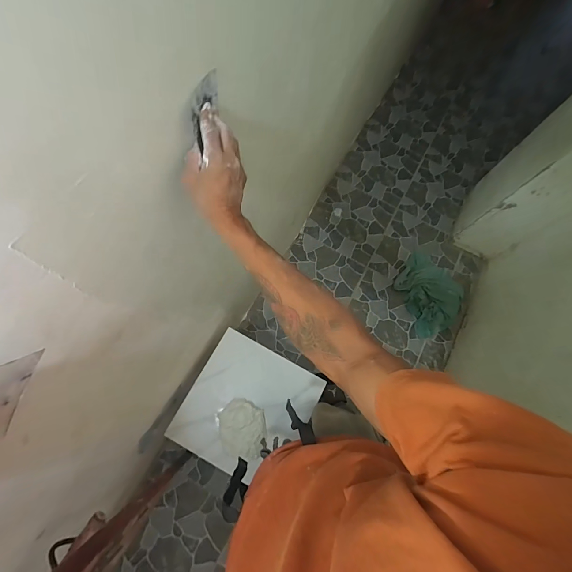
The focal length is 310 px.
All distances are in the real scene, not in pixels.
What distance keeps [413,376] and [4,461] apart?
52.0 cm

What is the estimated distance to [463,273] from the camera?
1.47m

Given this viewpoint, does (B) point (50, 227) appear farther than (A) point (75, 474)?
No

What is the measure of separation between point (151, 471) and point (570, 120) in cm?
178.7

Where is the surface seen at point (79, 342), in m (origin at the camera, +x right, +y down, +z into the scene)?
(-0.277, 0.076, 0.419)

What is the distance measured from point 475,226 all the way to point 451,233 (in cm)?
17.1

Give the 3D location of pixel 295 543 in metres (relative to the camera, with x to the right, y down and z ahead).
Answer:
(0.009, 0.242, 0.295)

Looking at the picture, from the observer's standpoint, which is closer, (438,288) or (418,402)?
(418,402)

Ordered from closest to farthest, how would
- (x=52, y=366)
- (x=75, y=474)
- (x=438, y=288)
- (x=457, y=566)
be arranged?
(x=457, y=566), (x=52, y=366), (x=75, y=474), (x=438, y=288)

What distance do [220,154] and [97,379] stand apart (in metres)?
0.41

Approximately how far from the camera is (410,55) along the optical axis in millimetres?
1673

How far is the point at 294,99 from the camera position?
68.1cm

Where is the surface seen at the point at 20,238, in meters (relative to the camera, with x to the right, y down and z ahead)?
(-0.235, -0.042, 0.277)

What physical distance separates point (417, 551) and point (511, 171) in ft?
4.42

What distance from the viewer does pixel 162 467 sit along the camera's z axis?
1.19m

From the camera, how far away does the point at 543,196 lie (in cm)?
99.5

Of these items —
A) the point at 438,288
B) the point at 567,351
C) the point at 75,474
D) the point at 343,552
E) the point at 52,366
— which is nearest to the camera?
the point at 343,552

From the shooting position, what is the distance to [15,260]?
282 mm

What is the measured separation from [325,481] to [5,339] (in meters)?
0.39

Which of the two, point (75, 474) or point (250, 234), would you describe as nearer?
point (250, 234)

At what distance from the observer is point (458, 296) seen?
4.605 feet

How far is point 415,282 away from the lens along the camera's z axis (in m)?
1.43

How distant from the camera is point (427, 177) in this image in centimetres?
158.4
